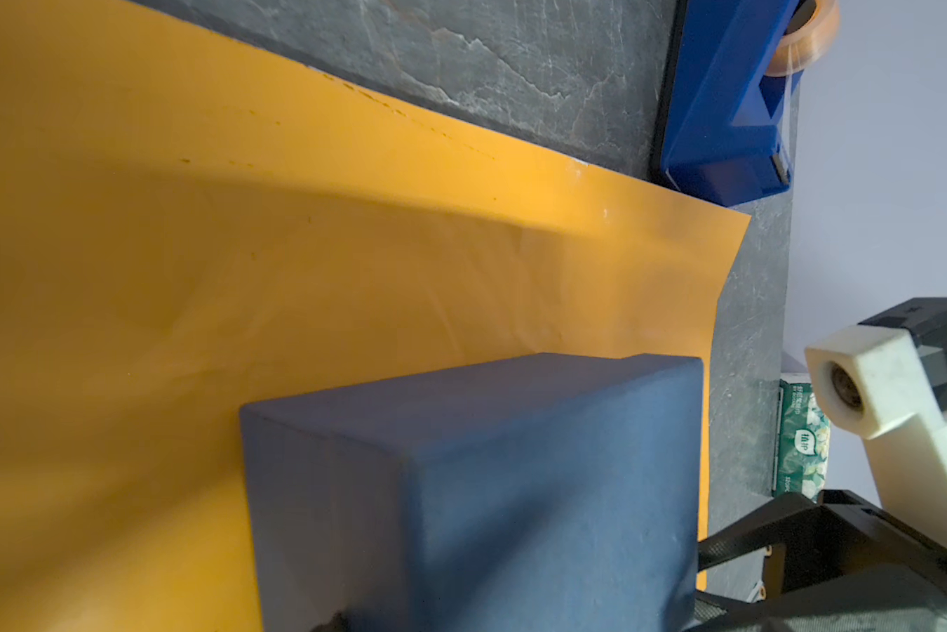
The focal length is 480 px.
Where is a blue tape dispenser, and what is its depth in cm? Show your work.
Location: (725, 92)
Edge pixels: (668, 66), (793, 92)
Size in pixels = sqrt((793 - 668)**2 + (92 - 66)**2) = 128 px
Actual size ~ 7.3 cm
Depth = focal length * actual size / size in pixels = 480 * 7.3 / 128 = 27.4 cm
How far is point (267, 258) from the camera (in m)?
0.13
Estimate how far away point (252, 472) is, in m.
0.12
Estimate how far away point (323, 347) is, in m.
0.14
